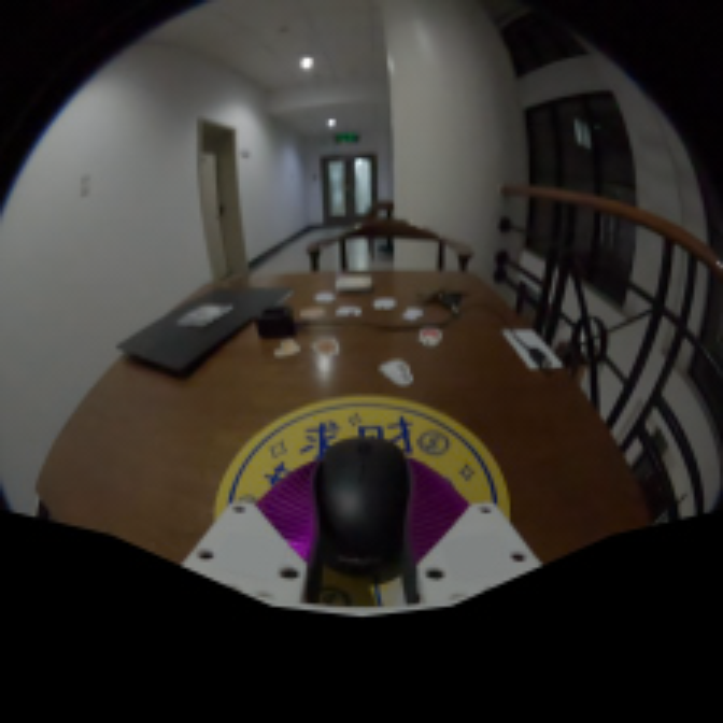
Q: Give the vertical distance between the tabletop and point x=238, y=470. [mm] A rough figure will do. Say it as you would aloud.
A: zero millimetres
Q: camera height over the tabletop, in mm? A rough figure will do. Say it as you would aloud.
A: one hundred eighty-six millimetres
